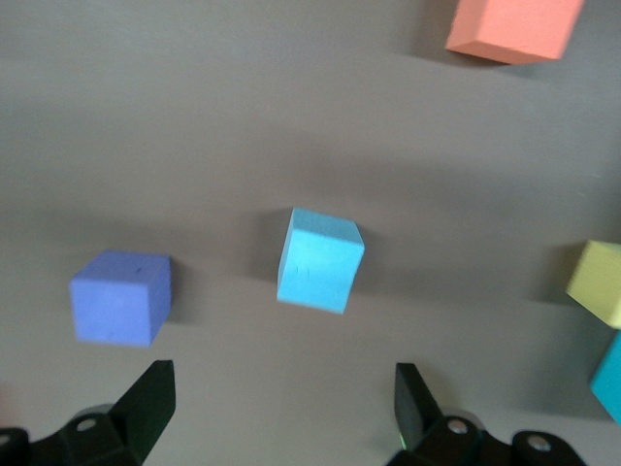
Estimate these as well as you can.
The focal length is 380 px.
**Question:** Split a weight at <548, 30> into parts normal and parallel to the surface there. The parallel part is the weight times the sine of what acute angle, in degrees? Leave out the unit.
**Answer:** 2

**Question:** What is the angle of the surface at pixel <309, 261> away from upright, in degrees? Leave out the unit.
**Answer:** 89

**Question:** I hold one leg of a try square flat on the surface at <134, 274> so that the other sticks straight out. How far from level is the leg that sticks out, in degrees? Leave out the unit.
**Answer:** 0

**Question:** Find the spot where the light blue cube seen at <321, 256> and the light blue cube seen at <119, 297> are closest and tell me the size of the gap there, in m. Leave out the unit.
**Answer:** 0.106

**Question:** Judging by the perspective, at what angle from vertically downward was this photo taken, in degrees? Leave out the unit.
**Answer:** 20

